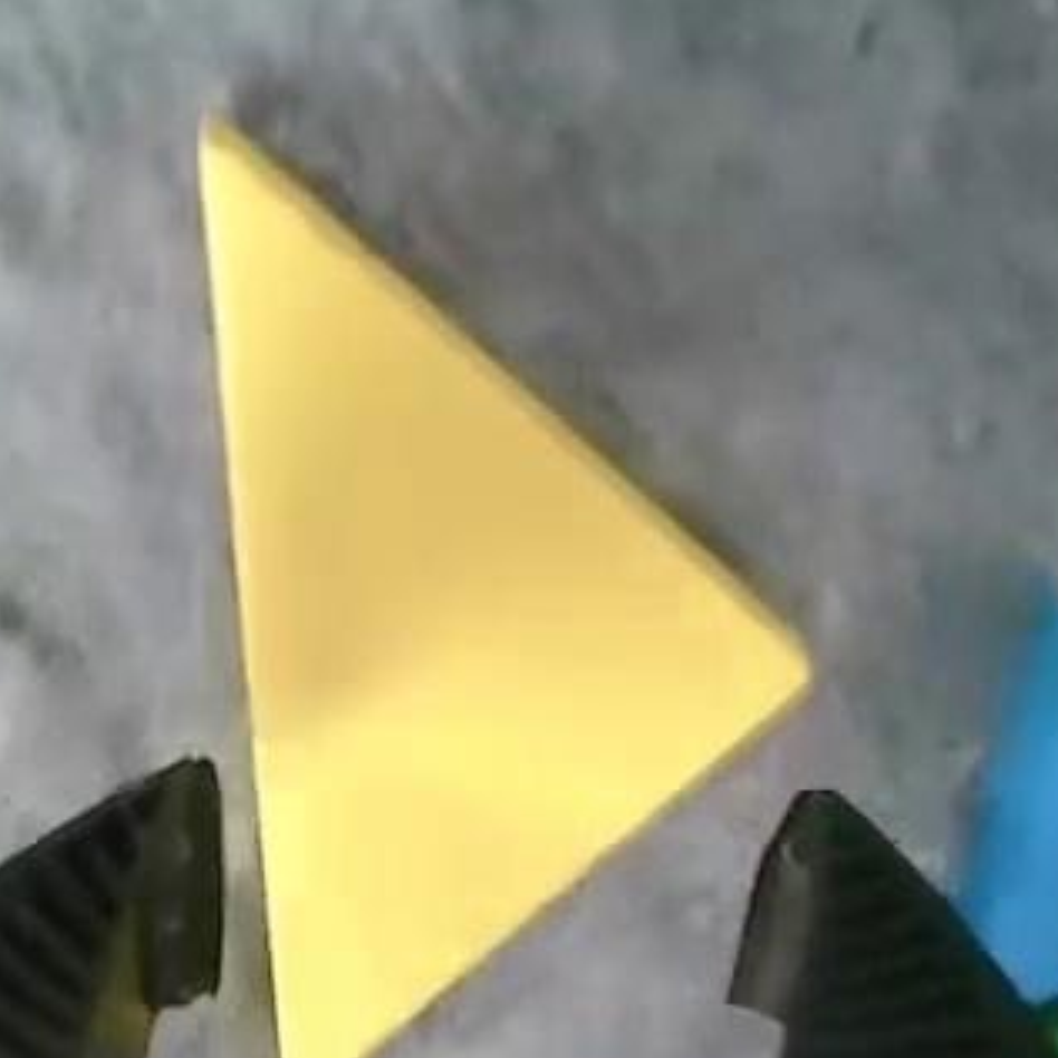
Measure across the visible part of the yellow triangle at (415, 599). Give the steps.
Actual span: about 4.2 cm
Endpoints: (243, 615), (723, 571)
Span in the image = sqrt((723 - 243)^2 + (615 - 571)^2) = 482 px
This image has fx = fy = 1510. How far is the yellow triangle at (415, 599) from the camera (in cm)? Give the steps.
Distance from the camera = focal length * actual span / span in the image = 1510 * 4.2 / 482 = 13.2 cm
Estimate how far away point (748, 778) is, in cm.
14.5
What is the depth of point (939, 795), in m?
0.145
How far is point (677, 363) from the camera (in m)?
0.128
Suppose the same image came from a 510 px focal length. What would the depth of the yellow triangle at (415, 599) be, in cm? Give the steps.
Distance from the camera = focal length * actual span / span in the image = 510 * 4.2 / 482 = 4.4 cm
